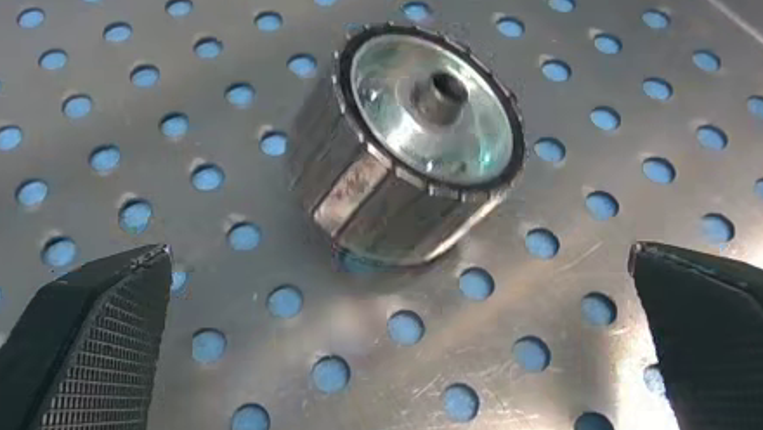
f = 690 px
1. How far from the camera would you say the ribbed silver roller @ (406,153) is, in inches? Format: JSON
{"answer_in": 4.2}
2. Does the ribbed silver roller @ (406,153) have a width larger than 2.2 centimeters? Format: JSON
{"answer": true}
